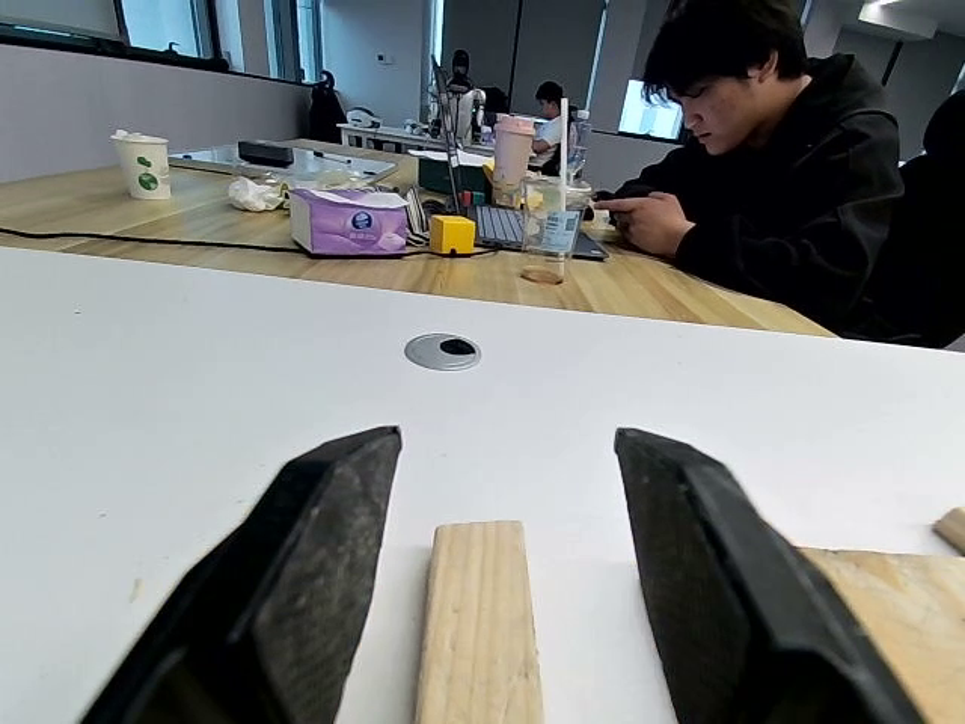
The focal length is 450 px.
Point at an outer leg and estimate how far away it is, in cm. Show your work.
Location: (480, 619)
Endpoints: (424, 622), (534, 622)
Size in pixels = 534 - 424 = 110 px
Actual size: about 3.5 cm
Distance = focal length * actual size / size in pixels = 450 * 3.5 / 110 = 14.3 cm
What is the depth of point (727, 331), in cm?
47.4
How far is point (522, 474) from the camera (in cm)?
24.8
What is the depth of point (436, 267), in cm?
58.6
